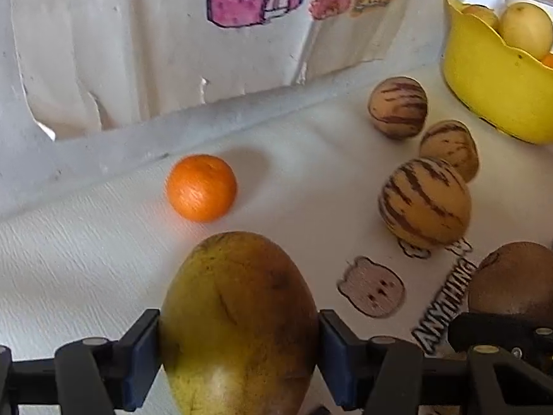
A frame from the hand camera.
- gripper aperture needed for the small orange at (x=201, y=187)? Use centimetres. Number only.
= 3.3
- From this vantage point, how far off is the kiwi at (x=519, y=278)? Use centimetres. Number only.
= 17.4
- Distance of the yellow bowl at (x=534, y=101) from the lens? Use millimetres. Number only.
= 375
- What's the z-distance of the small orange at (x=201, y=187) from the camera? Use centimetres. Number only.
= 21.0
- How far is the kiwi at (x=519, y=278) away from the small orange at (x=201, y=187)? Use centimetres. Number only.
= 14.8
